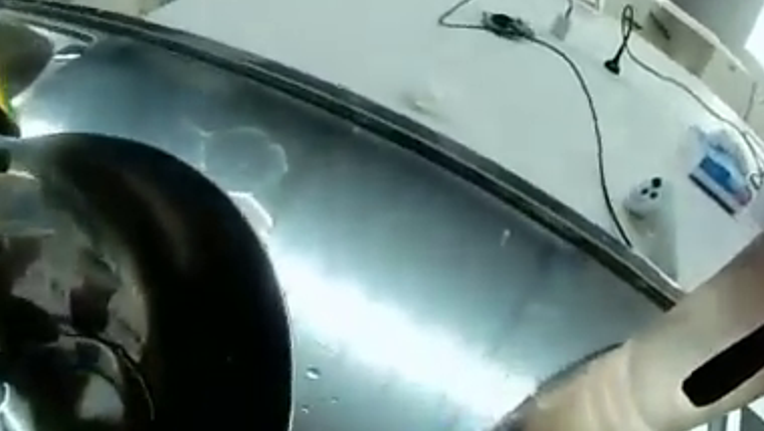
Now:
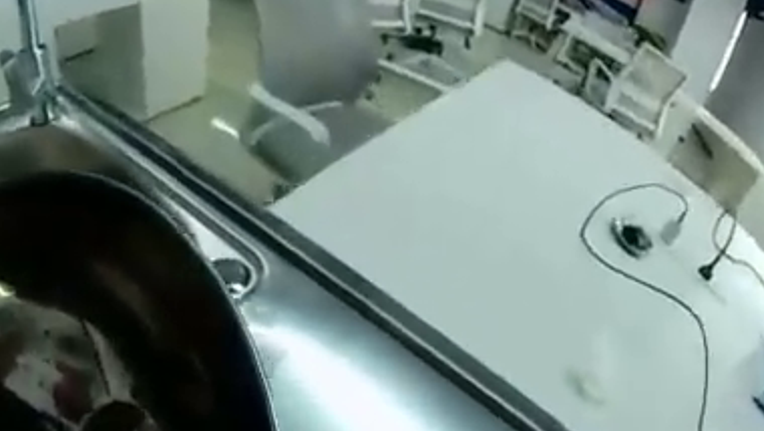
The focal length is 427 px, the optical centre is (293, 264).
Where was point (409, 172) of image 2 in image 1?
out of view
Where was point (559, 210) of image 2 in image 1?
[417, 5]
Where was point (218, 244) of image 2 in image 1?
[66, 39]
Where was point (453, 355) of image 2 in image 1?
[231, 53]
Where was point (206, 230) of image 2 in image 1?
[60, 35]
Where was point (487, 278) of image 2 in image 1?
[313, 39]
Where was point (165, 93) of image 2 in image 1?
hidden
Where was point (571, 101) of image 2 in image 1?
out of view
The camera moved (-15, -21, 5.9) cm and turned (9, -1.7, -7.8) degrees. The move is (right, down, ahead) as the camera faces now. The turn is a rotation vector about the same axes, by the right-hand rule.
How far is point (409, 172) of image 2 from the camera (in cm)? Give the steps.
Match in image 1: out of view, so can't triangulate
Estimated depth ~ 56.9 cm
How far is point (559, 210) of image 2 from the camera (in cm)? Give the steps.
Match in image 1: (417, 5)
Lens distortion: too large to triangulate
Estimated depth ~ 57.6 cm
